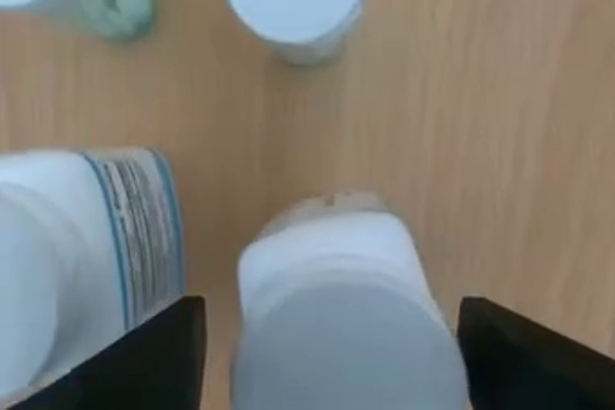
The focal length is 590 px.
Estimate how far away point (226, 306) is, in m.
0.183
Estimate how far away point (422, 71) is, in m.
0.167
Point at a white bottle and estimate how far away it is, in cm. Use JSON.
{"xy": [348, 376], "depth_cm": 9.3}
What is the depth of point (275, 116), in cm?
17.3
